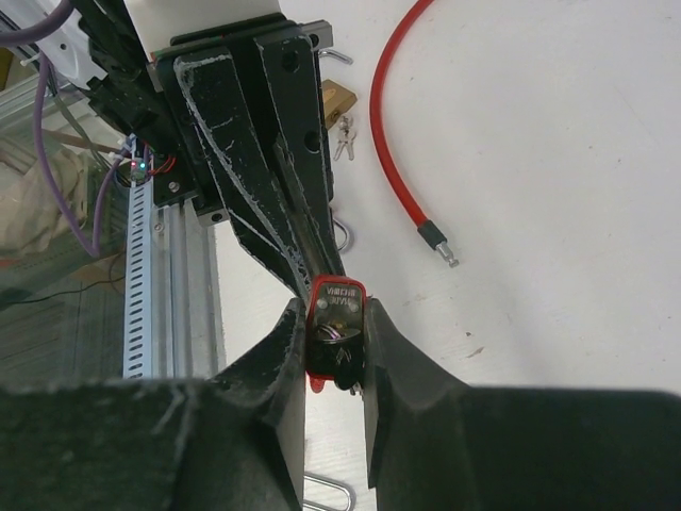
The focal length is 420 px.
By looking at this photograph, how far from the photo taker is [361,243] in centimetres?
41.8

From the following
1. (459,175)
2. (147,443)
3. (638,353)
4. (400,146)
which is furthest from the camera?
(400,146)

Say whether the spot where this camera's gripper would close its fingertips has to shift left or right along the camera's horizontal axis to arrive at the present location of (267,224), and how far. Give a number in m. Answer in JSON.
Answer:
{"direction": "left", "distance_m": 0.031}

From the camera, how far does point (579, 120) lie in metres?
0.40

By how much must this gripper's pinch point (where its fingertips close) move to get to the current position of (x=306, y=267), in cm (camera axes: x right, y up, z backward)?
(-1.4, 1.4, -2.9)

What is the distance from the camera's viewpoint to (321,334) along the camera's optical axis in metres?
0.11

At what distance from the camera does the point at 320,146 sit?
0.590 feet

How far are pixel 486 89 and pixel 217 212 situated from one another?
1.148ft

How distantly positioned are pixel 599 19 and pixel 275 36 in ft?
1.43

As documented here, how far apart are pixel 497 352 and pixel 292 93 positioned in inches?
10.58

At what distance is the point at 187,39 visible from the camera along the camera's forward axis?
164 millimetres

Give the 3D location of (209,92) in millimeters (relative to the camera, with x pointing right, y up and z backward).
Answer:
(-51, 64, -157)

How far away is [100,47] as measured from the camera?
0.28 metres

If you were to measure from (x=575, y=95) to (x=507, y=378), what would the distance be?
0.29 meters

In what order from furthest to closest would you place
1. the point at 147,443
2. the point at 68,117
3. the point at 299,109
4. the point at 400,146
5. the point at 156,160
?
the point at 68,117 > the point at 156,160 > the point at 400,146 > the point at 299,109 > the point at 147,443

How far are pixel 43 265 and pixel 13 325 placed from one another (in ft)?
3.79

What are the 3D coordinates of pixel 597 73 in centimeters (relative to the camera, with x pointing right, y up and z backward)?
(25.5, 18.4, -40.9)

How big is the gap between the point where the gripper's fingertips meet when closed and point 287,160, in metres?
0.07

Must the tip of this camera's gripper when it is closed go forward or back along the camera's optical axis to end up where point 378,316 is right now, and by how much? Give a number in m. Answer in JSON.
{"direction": "back", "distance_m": 0.030}

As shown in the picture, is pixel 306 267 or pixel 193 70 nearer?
pixel 193 70

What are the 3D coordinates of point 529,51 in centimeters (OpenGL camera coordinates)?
(20.3, 22.4, -44.5)

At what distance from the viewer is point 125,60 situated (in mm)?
274

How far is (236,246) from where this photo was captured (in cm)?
46.3

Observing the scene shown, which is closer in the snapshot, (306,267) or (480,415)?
(480,415)

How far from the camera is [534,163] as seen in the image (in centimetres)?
39.3

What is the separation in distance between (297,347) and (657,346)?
32.5cm

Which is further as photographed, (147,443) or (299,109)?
(299,109)
